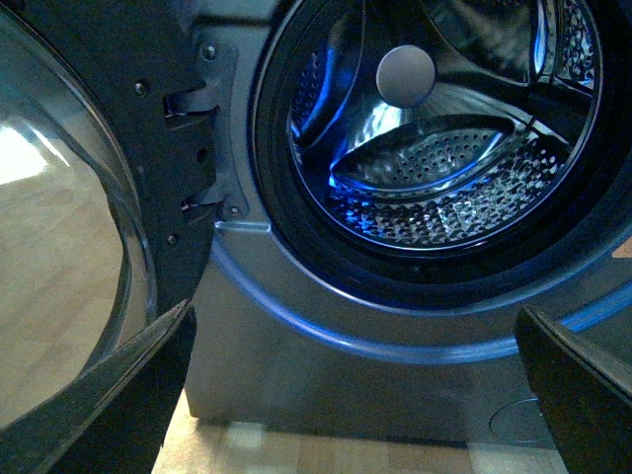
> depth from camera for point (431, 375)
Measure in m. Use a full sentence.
Point (431, 375) appears at a camera distance of 0.497 meters.
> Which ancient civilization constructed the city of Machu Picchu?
The Inca civilization constructed Machu Picchu.
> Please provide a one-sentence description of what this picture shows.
The picture shows a close view of a front-loading washing machine with its round door open to the left, a perforated metal drum lit with blue light, and dark gripper fingers at the lower left and right edges.
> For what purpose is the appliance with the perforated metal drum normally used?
It is normally used for washing laundry.
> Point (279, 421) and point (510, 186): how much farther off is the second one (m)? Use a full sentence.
From the camera, point (510, 186) is more distant than point (279, 421) by 0.128 meters.
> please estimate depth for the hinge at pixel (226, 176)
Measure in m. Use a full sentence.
The camera sees the hinge at pixel (226, 176) at a depth of 0.372 meters.
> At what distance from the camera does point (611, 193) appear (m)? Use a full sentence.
Point (611, 193) has a depth from the camera of 0.371 meters.
